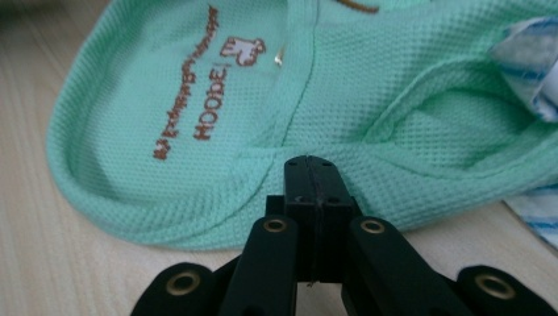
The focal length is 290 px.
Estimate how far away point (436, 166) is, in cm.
10.0
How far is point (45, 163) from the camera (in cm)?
14.8
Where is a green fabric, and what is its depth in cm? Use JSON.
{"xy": [386, 99], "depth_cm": 10.4}
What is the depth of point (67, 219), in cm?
13.1
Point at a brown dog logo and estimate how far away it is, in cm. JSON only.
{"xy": [238, 48], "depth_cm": 15.7}
